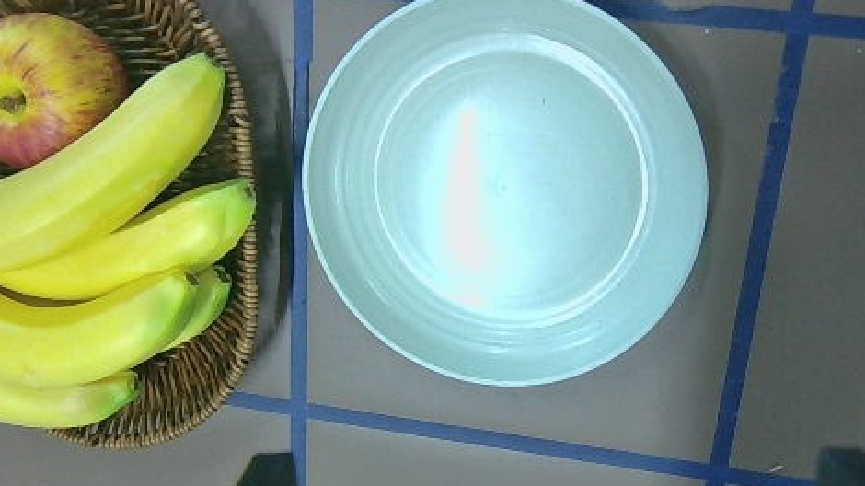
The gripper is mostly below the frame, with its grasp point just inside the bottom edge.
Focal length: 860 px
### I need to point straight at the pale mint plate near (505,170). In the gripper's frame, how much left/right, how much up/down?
left by 12 millimeters, then up by 26 millimeters

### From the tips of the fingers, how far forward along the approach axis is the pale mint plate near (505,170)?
279 millimeters

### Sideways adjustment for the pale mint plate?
left by 12 millimeters

